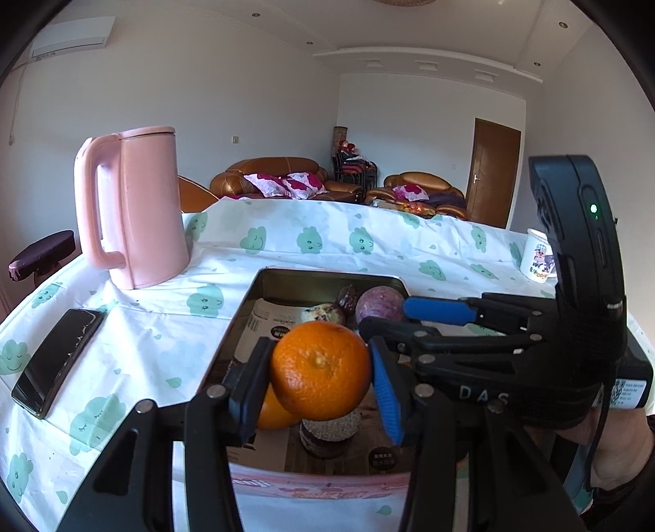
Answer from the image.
Input: What's the distance to the pink kettle from the camera position (meters)? Leave out the unit. Don't guess: give "unknown" if it isn't shown.
Output: 0.24
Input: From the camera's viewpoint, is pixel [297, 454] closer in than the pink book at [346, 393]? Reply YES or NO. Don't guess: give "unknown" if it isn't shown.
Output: unknown
Input: At which pixel can you see a pink-walled metal tin, and how far away, in meters? Don't guess: give "unknown" if it isn't shown.
Output: [328, 277], 0.26 meters
